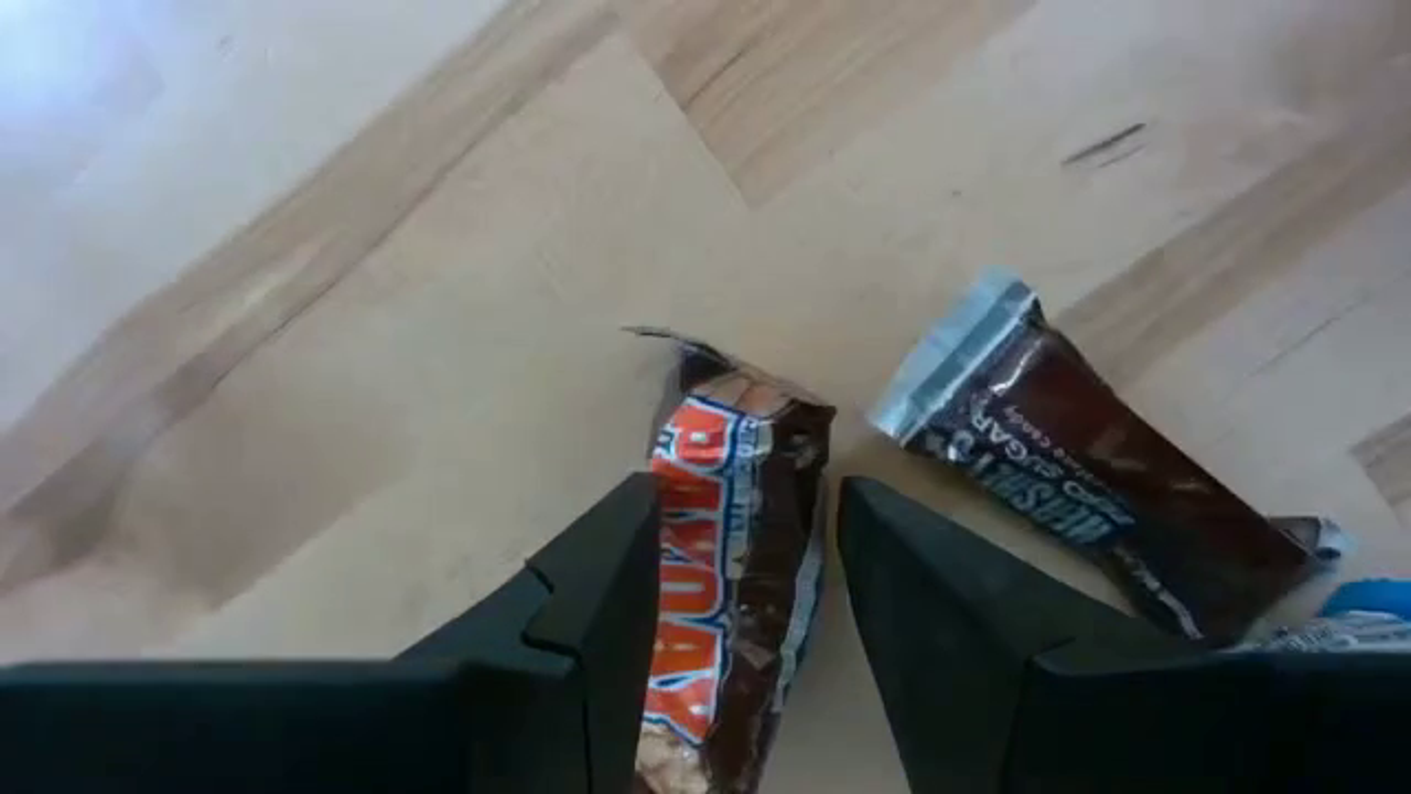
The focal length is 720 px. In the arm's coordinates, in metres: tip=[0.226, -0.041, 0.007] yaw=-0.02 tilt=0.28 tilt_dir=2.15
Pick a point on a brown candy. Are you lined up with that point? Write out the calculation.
Brown candy: at (728, 561)
Spot straight below the gripper: (771, 514)
Error right in the picture ≈ -0.007 m
Error up in the picture ≈ -0.007 m
Picture right, in the arm's axes = (cos(yaw), sin(yaw)) = (cos(-0.02), sin(-0.02)) = (1.000, -0.020)
Picture up, in the arm's axes = (-sin(yaw), cos(yaw)) = (0.020, 1.000)
Move = error right × picture right + error up × picture up = -0.007 × (1.000, -0.020) + (-0.007) × (0.020, 1.000) = (-0.007, -0.007) m
Goal = tip + move = (0.226, -0.041) + (-0.007, -0.007) = (0.219, -0.048) m
Length of the move = √((-0.007)² + (-0.007)²) = 0.010 m
Lined up (within 0.02 m)? 0.010 < 0.02, so yes
